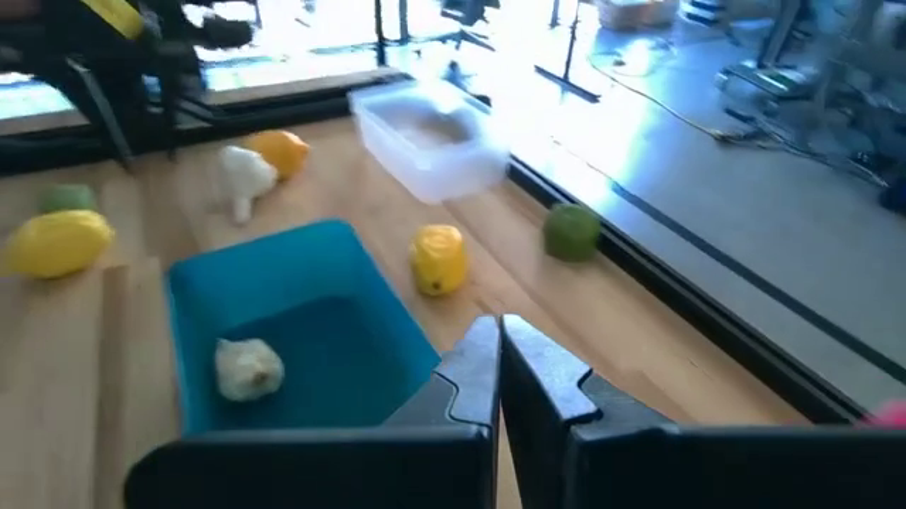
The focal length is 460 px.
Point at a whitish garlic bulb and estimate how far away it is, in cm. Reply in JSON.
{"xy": [247, 361], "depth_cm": 27.9}
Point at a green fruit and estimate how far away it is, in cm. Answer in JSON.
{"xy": [571, 224], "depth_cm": 40.6}
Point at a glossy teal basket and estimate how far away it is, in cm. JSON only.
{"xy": [290, 289], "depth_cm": 35.2}
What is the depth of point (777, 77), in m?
3.171
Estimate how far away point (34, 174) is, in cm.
50.3
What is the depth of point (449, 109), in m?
0.602
